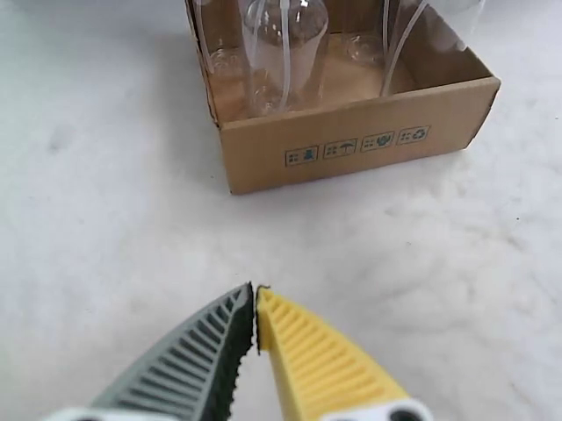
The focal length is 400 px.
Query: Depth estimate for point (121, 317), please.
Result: 209 mm.
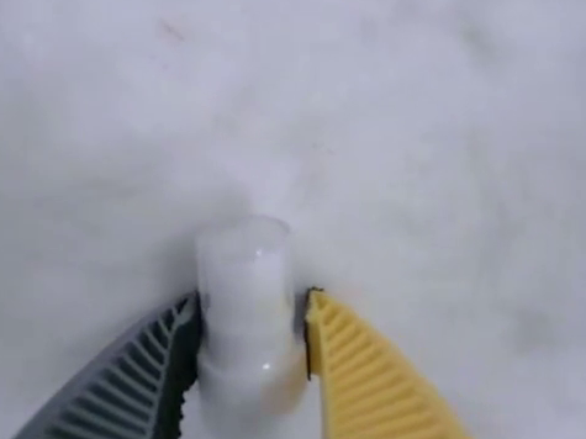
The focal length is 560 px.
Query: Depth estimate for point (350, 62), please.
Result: 129 mm.
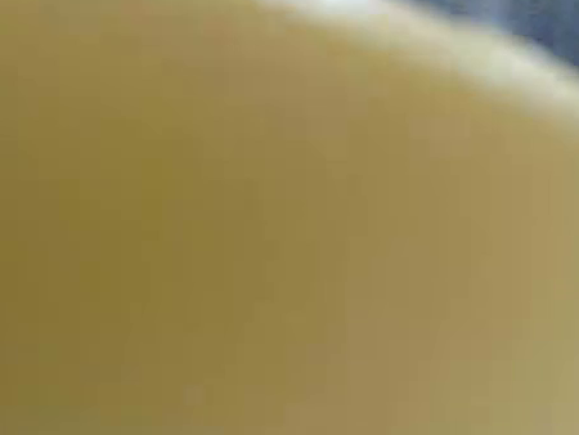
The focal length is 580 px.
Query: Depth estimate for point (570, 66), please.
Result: 424 mm.
